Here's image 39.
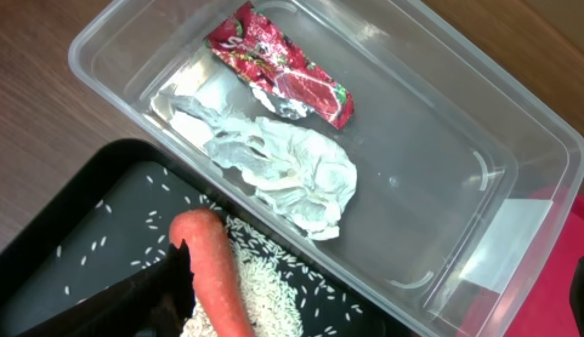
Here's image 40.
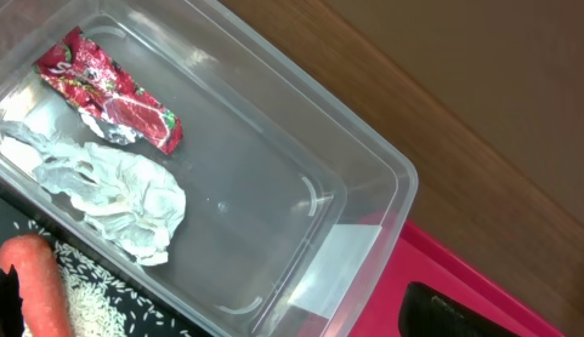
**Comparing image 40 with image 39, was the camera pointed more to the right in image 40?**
yes

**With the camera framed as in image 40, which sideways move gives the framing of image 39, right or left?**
left

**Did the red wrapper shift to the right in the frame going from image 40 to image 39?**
yes

